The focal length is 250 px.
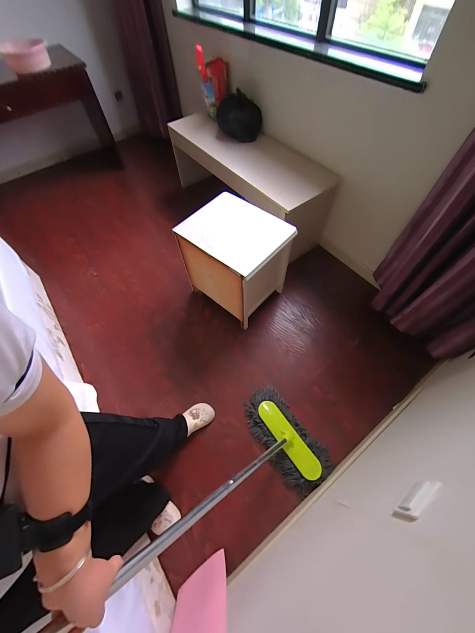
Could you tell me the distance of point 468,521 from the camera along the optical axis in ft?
2.065

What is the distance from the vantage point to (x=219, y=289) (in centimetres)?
126.3

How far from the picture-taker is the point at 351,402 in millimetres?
1203

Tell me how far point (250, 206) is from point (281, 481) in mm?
1282

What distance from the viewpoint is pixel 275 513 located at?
100.9 cm

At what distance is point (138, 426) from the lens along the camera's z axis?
2.086 feet

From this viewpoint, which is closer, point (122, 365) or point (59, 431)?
point (59, 431)

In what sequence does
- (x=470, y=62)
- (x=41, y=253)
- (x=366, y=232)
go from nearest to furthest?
(x=470, y=62), (x=366, y=232), (x=41, y=253)

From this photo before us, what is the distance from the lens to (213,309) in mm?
1482

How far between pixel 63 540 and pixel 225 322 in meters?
1.177

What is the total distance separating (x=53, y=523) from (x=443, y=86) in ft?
4.639

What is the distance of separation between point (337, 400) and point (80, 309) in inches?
61.36

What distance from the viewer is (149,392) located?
1293mm

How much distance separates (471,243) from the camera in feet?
2.833

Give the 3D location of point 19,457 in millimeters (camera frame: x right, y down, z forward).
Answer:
(-268, 173, 311)

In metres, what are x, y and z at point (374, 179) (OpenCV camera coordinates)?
(0.676, -0.676, 1.250)

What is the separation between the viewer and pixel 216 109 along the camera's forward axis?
61.98 inches

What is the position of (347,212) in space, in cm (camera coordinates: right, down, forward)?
(63.3, -60.2, 145.7)

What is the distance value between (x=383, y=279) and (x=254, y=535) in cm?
136.5

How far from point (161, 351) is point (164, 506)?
28.20 inches

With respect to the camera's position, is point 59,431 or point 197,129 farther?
point 197,129

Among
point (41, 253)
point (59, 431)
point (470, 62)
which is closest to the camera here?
point (59, 431)

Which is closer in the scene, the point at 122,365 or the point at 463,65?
the point at 463,65
